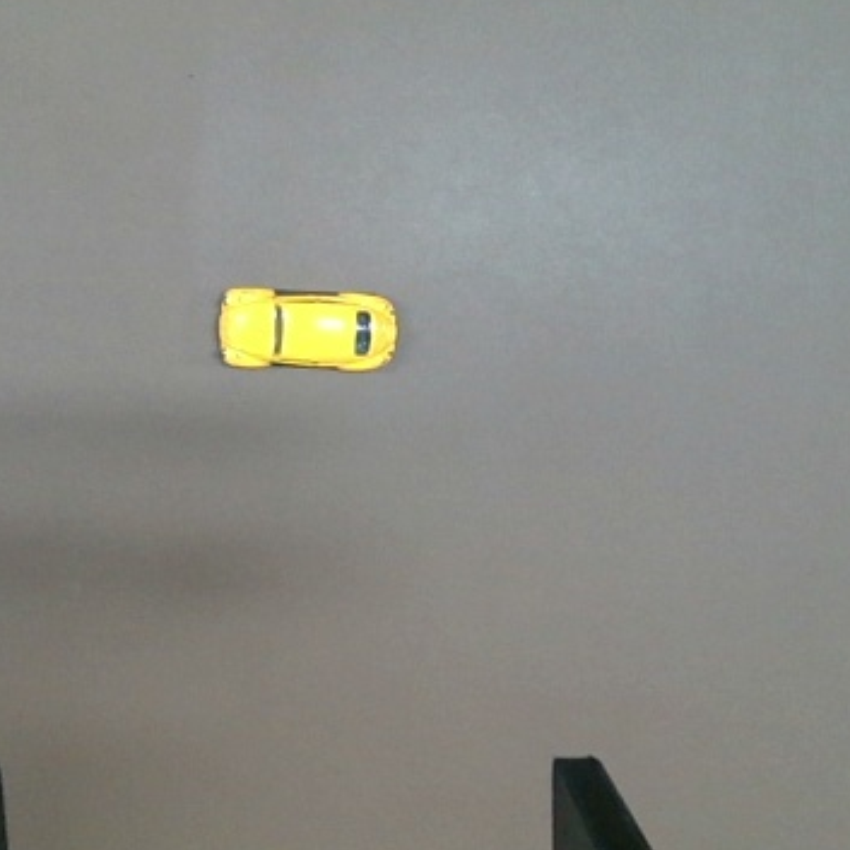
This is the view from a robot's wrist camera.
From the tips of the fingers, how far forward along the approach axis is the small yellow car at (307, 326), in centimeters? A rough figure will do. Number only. 38
